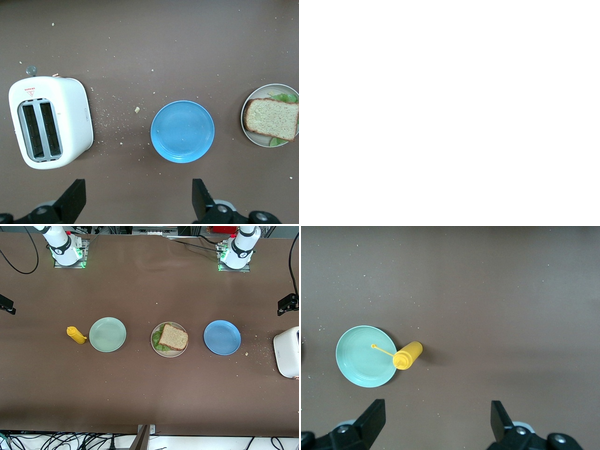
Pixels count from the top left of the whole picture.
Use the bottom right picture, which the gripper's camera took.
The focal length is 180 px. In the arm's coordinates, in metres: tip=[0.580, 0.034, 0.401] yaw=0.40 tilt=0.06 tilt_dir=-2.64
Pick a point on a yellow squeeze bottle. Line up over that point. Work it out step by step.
Yellow squeeze bottle: at (408, 355)
Spot straight below the gripper: (454, 342)
Gap right in the picture ~ -0.108 m
Gap up in the picture ~ -0.013 m
Picture right, in the arm's axes = (cos(yaw), sin(yaw)) = (cos(0.40), sin(0.40)) = (0.921, 0.389)
Picture up, in the arm's axes = (-sin(yaw), cos(yaw)) = (-0.389, 0.921)
Move = gap right * picture right + gap up * picture up = -0.108 * (0.921, 0.389) + (-0.013) * (-0.389, 0.921) = (-0.094, -0.054) m
New position = tip + move = (0.580, 0.034) + (-0.094, -0.054) = (0.486, -0.020) m
Length of the move = sqrt((-0.094)**2 + (-0.054)**2) = 0.108 m
Lined up to begin with (within 0.02 m)? 0.108 >= 0.02, so no
